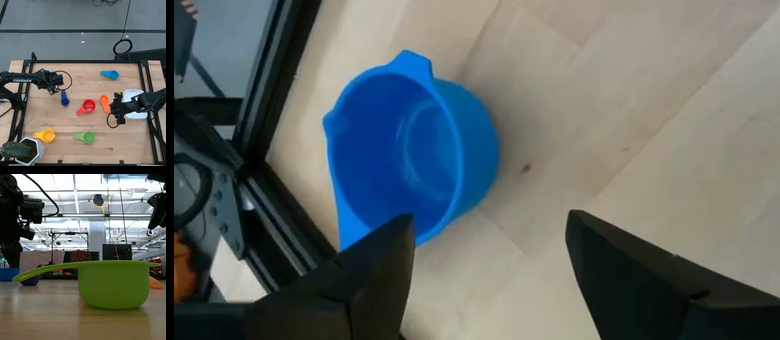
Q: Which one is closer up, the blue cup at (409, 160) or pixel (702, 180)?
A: pixel (702, 180)
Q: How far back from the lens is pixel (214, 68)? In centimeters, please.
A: 198.8
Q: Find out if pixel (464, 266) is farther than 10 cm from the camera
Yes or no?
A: yes
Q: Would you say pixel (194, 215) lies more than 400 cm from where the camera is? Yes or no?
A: no
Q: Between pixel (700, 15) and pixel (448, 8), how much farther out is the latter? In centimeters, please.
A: 5.1
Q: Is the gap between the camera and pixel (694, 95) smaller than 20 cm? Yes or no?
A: yes
